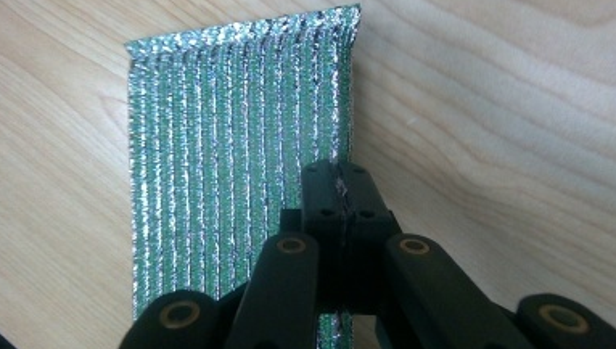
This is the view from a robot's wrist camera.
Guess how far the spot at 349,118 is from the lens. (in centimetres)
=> The camera is 11.6 centimetres from the spot at 349,118.
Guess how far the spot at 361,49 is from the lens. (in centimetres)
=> The camera is 12.9 centimetres from the spot at 361,49.
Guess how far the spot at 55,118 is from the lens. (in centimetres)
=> The camera is 15.4 centimetres from the spot at 55,118.
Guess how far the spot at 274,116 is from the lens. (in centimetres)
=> The camera is 11.5 centimetres from the spot at 274,116.
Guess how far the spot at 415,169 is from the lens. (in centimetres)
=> The camera is 12.8 centimetres from the spot at 415,169.
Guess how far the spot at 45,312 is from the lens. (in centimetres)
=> The camera is 16.0 centimetres from the spot at 45,312.
